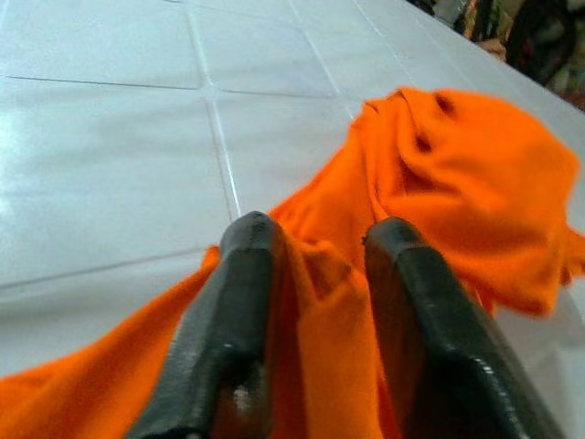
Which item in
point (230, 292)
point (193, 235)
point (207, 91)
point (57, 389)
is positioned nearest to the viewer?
point (230, 292)

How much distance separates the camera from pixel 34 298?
11.4 cm

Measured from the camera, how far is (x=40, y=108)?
0.159 m

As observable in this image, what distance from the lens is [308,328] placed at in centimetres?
9.3

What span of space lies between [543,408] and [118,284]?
119 mm

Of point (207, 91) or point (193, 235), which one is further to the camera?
point (207, 91)

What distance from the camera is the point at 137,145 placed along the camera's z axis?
0.168m

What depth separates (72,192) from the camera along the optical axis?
0.464ft

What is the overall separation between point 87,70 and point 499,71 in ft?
1.616

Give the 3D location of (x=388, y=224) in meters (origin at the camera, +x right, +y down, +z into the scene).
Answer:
(0.025, 0.003, 0.094)

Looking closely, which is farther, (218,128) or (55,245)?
(218,128)

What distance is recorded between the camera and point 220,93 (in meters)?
0.217

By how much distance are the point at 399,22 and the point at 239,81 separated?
0.983ft

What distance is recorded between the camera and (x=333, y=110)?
256mm

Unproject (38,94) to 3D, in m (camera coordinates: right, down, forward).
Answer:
(-0.108, -0.051, 0.163)

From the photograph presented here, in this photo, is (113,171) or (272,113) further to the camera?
(272,113)

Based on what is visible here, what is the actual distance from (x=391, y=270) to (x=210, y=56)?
207mm

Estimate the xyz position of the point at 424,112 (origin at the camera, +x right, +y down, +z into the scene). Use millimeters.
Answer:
(67, -50, 187)

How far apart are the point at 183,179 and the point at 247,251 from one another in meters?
0.103

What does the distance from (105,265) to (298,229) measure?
2.95 inches

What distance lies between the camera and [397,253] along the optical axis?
77 mm

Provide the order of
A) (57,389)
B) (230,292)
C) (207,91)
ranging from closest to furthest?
(230,292) < (57,389) < (207,91)

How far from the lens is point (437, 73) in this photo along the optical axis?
1.269ft
